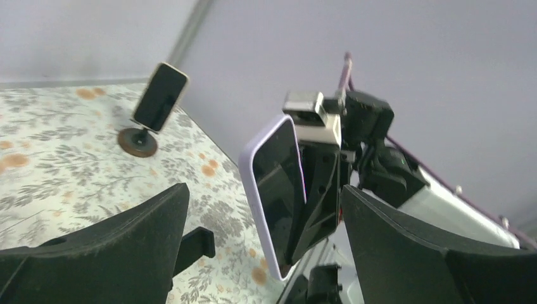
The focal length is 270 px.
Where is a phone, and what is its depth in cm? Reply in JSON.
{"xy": [168, 82], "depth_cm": 59.2}
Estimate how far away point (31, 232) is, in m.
0.412
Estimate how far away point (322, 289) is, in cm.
51.2
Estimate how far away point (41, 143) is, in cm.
51.6
